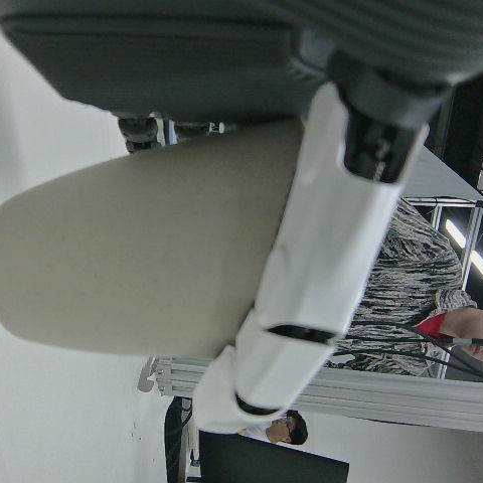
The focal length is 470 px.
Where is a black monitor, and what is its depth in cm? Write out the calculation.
Position in the image: (232, 458)
Edges: (200, 457), (324, 457)
Size in the image = 324 − 200 = 124 px
Real size ≈ 27.5 cm
Distance from the camera = focal length × real size / size in the image = 470 × 27.5 / 124 = 104.2 cm
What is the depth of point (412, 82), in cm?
6.9
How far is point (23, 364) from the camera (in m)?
0.347
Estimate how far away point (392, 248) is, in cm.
138.4
